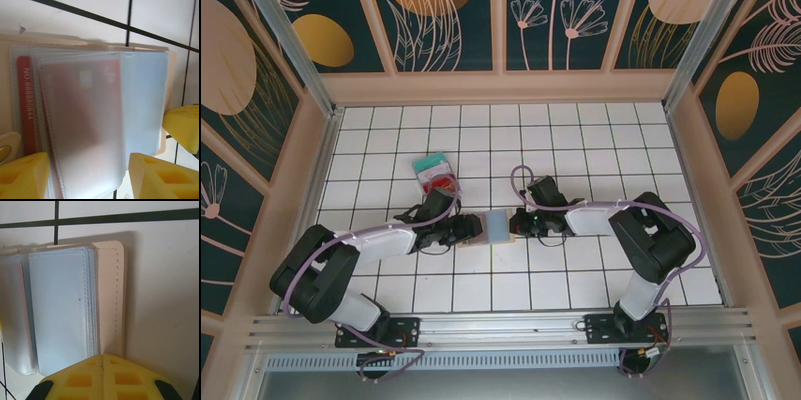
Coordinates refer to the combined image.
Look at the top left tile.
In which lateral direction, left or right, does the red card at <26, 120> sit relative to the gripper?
left
